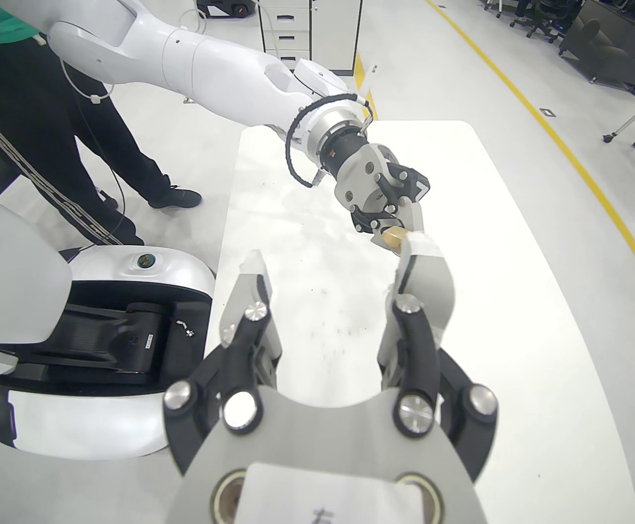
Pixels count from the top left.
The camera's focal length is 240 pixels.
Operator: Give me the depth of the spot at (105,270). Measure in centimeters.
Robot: Around 69.9 centimeters.
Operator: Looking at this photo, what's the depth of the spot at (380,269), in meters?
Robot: I'd say 0.401 meters.
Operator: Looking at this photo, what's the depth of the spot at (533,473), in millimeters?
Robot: It's about 263 millimeters away.
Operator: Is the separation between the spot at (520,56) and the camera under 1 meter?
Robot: No.
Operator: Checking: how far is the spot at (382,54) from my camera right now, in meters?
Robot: Looks like 2.404 meters.
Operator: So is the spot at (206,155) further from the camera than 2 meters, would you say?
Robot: No.
